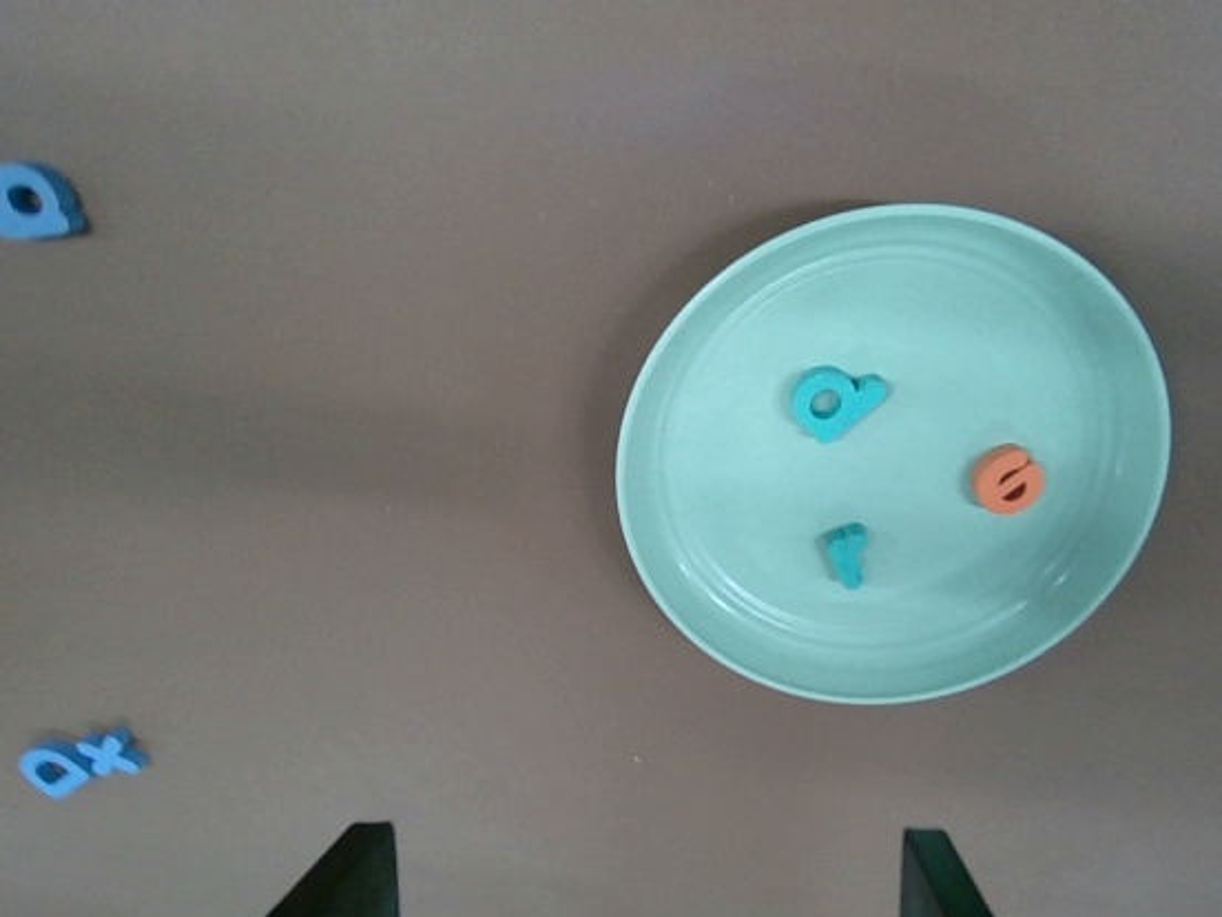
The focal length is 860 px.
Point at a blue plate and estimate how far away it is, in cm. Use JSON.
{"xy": [997, 333], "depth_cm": 30.0}
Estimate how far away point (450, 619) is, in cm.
38.1
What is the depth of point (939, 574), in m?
0.351
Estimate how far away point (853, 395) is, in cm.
31.0
